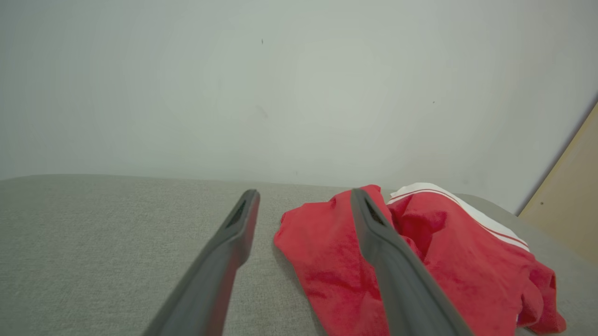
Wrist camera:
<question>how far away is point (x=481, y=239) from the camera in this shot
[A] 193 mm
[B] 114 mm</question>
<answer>[A]</answer>
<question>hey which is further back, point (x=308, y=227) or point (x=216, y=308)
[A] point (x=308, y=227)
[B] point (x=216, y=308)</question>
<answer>[A]</answer>
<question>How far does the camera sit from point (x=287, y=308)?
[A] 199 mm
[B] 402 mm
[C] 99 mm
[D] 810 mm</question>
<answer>[A]</answer>
